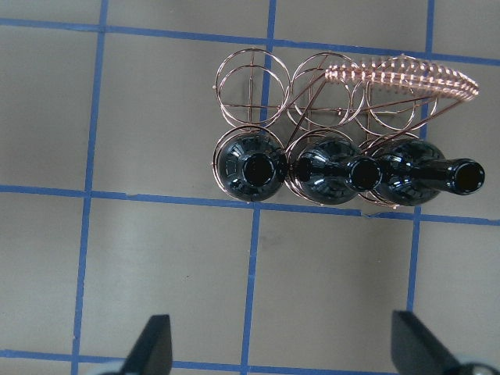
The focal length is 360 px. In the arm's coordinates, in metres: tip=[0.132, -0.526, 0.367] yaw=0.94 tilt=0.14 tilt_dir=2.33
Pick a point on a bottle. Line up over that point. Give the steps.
Bottle: pixel (417, 172)
Spot straight below the gripper: (255, 239)
Gap right in the image ≈ 0.149 m
Gap up in the image ≈ 0.079 m
Image right, in the arm's axes = (cos(yaw), sin(yaw)) = (cos(0.94), sin(0.94)) = (0.590, 0.808)
Image up, in the arm's axes = (-sin(yaw), cos(yaw)) = (-0.808, 0.590)
Move = gap right × image right + gap up × image up = 0.149 × (0.590, 0.808) + 0.079 × (-0.808, 0.590) = (0.024, 0.167) m
Target = tip + move = (0.132, -0.526) + (0.024, 0.167) = (0.156, -0.359) m
Distance to move = √(0.024² + 0.167²) = 0.169 m
Lined up already (within 0.02 m)? 0.169 ≥ 0.02, so no
